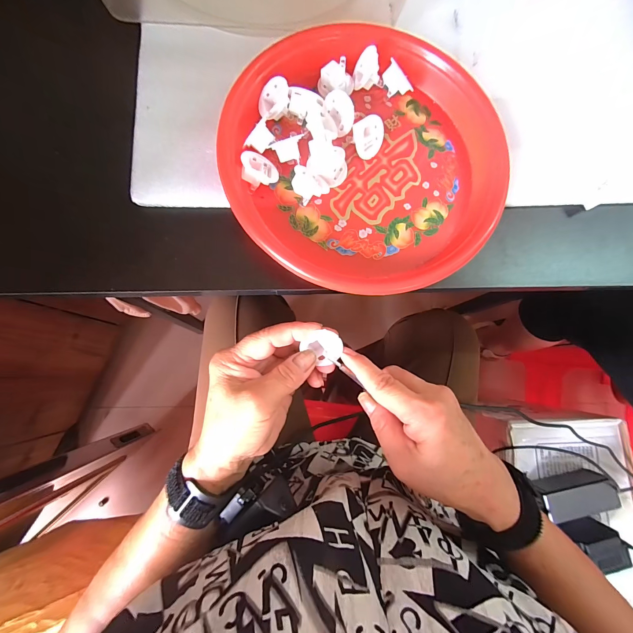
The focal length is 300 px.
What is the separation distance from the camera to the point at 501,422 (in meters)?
0.573

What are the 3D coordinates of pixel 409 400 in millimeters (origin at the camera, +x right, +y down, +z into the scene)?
(64, 58, 208)

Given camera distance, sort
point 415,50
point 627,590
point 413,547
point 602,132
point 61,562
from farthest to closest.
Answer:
point 627,590, point 61,562, point 602,132, point 415,50, point 413,547

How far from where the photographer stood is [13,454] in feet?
2.138

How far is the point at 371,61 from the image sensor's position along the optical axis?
0.269m

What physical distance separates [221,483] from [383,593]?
0.127 meters

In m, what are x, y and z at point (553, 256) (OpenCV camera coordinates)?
(0.226, -0.057, 0.289)

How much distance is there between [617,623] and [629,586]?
56.7cm

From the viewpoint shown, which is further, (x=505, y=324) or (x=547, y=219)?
(x=505, y=324)

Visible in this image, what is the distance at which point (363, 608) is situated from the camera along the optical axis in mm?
167

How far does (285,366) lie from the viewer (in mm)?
226

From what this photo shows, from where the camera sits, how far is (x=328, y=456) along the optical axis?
0.345 metres

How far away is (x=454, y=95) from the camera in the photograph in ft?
0.919

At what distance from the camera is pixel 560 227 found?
0.974 feet

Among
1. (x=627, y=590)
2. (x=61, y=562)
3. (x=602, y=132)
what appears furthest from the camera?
(x=627, y=590)

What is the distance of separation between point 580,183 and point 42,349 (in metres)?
0.951

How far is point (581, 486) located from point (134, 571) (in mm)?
644

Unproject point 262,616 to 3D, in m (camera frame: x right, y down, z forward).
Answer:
(-0.028, 0.154, 0.155)

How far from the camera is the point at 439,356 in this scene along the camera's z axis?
1.410 feet

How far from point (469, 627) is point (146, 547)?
0.730 ft

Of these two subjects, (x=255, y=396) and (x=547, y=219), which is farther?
(x=547, y=219)

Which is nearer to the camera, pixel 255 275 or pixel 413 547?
pixel 413 547

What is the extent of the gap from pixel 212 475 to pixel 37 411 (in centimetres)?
72.6
